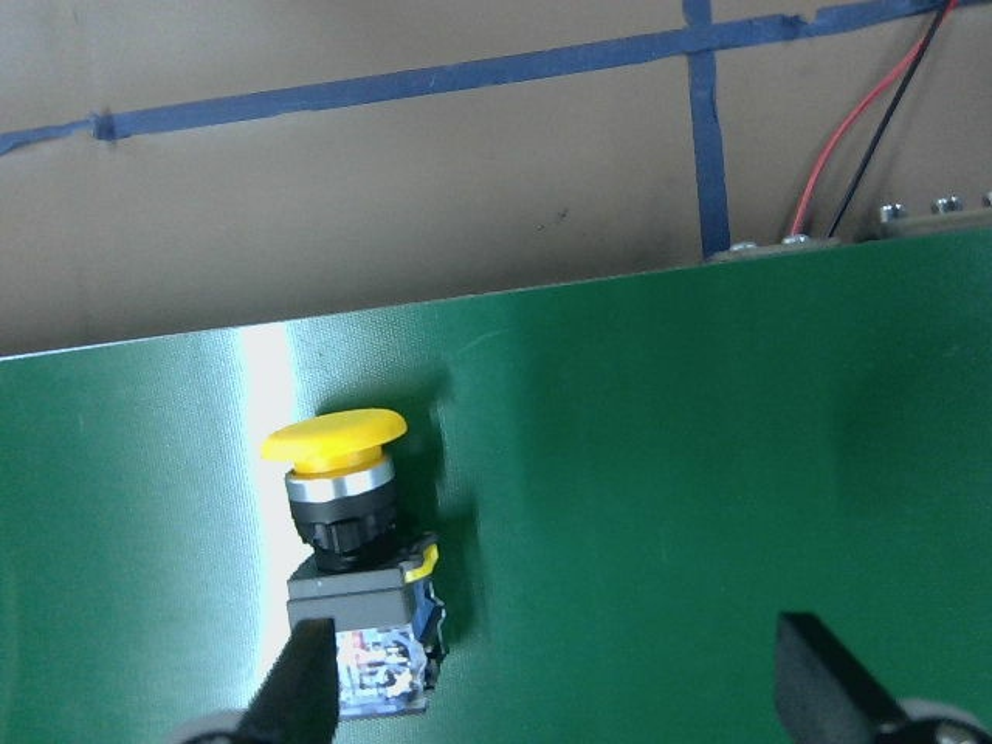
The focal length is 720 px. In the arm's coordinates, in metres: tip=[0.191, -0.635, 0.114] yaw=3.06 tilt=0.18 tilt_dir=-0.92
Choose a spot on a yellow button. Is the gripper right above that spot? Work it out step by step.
Yellow button: at (346, 440)
Going straight down, the gripper lands at: (560, 573)
Error right in the picture ≈ -0.056 m
Error up in the picture ≈ 0.041 m
Picture right, in the arm's axes = (cos(yaw), sin(yaw)) = (cos(3.06), sin(3.06)) = (-0.997, 0.082)
Picture up, in the arm's axes = (-sin(yaw), cos(yaw)) = (-0.082, -0.997)
Move = error right × picture right + error up × picture up = -0.056 × (-0.997, 0.082) + 0.041 × (-0.082, -0.997) = (0.052, -0.045) m
Goal = tip + move = (0.191, -0.635) + (0.052, -0.045) = (0.243, -0.680) m
Length of the move = √(0.052² + (-0.045)²) = 0.069 m
Lined up (within 0.02 m)? 0.069 ≥ 0.02, so no
